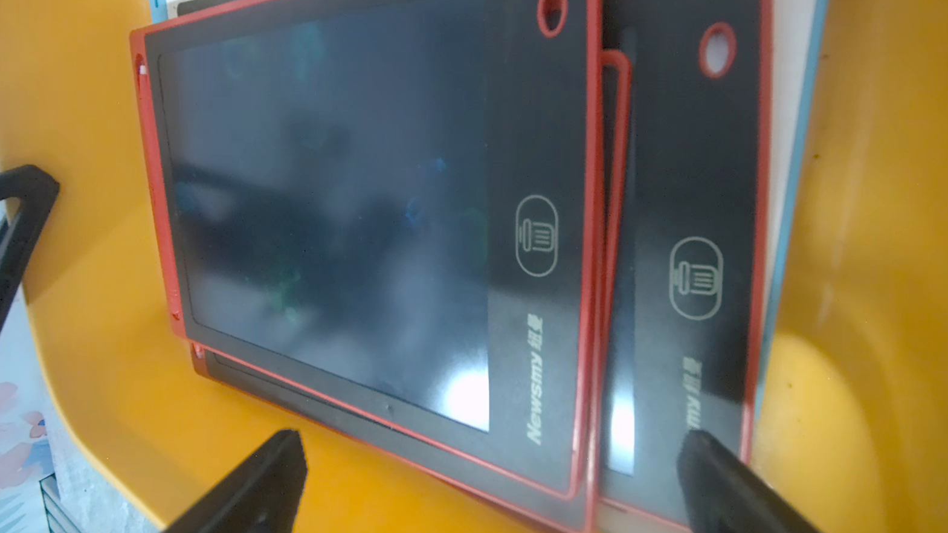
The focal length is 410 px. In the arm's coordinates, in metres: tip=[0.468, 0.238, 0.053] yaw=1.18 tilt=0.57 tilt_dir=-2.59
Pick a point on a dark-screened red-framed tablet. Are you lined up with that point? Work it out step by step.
Dark-screened red-framed tablet: pixel (689, 11)
Where the gripper would land: (541, 396)
Gap right in the image ≈ 0.032 m
Gap up in the image ≈ 0.094 m
Image right, in the arm's axes = (cos(yaw), sin(yaw)) = (cos(1.18), sin(1.18)) = (0.381, 0.925)
Image up, in the arm's axes = (-sin(yaw), cos(yaw)) = (-0.925, 0.381)
Move = gap right * image right + gap up * image up = 0.032 * (0.381, 0.925) + 0.094 * (-0.925, 0.381) = (-0.075, 0.065) m
Target = tip + move = (0.468, 0.238) + (-0.075, 0.065) = (0.393, 0.303) m
Distance to move = sqrt((-0.075)^2 + 0.065^2) = 0.099 m
Lined up (within 0.02 m)? 0.099 >= 0.02, so no
